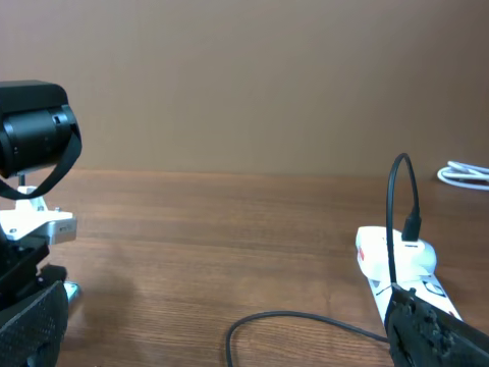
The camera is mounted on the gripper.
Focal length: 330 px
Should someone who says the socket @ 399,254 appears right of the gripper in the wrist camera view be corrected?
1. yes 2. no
2

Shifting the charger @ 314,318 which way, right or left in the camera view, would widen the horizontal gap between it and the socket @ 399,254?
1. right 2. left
2

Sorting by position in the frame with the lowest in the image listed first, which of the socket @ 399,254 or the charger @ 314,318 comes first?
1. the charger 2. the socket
1

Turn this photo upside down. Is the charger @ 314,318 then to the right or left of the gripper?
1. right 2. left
2

